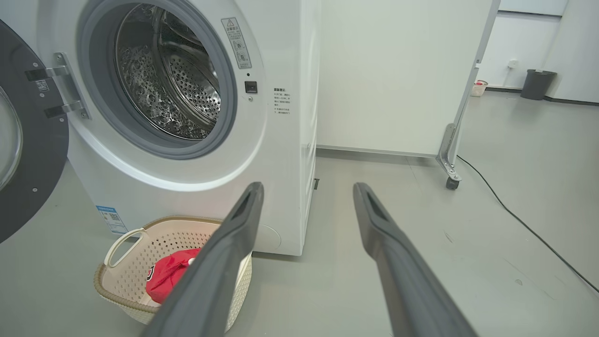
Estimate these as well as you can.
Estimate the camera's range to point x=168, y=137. ~56.5 cm.
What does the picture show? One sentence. Two gripper fingers point toward an open front-loading washing machine with a laundry basket holding red fabric on the floor beside it.
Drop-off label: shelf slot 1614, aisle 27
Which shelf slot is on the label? The label gives shelf slot 1614.
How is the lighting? The scene is brightly and evenly lit.
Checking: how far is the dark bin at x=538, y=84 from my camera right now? ~265.9 cm.
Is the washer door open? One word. Yes
